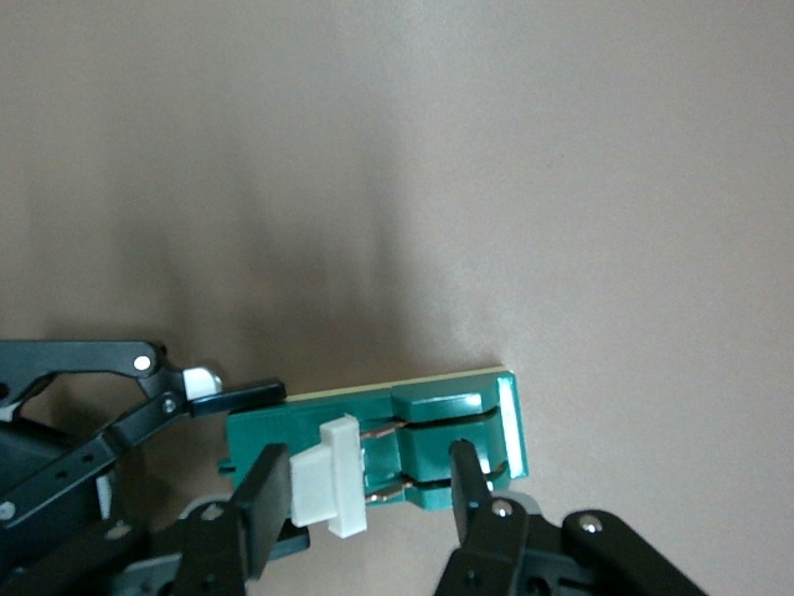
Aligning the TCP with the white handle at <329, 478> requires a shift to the left.
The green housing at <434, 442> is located 2.6 cm from the end effector's fingertips.
